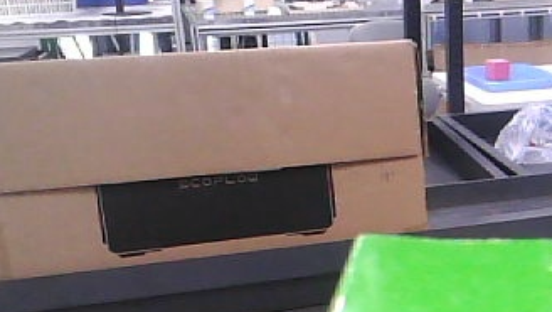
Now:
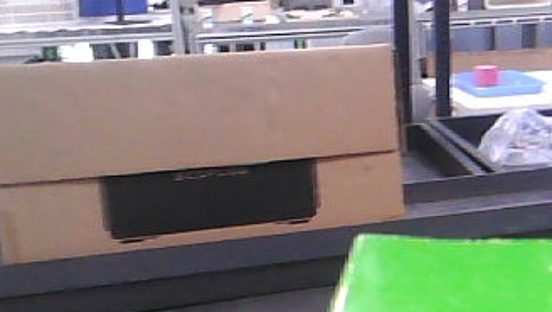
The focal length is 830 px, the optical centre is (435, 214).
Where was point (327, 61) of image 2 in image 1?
[343, 58]
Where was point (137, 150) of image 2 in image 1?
[138, 156]
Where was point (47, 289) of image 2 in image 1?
[41, 307]
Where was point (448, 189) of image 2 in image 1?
[469, 194]
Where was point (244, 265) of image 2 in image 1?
[255, 280]
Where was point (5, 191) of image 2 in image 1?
out of view
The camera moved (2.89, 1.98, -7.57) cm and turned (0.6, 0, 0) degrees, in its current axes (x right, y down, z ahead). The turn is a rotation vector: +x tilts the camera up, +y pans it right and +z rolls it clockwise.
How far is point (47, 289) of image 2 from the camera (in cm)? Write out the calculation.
Match in image 1: (41, 307)
Lens distortion: small
With the camera's turn undone = (41, 307) rotated by (-0.6, 0, 0) degrees = (41, 316)
Shift in y = 316 - 289 = 27 px
Pixels from centre = 316 - 214 = 102 px
Depth = (focal length × move down - pixels from centre × move ahead) / shift = (830 × 1.98 - 102 × (-7.57)) / 27 = (1643.4 - (-772.14)) / 27 = 2415.54 / 27 = 89.5 cm
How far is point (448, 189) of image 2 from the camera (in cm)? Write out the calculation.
Match in image 1: (469, 194)
Lens distortion: small
With the camera's turn undone = (469, 194) rotated by (-0.6, 0, 0) degrees = (469, 203)
Shift in x = 469 - 448 = 21 px
Pixels from centre = 469 - 435 = 34 px
Depth = (focal length × move right - pixels from centre × move ahead) / shift = (830 × 2.89 - 34 × (-7.57)) / 21 = (2398.7 - (-257.38)) / 21 = 2656.08 / 21 = 126.5 cm
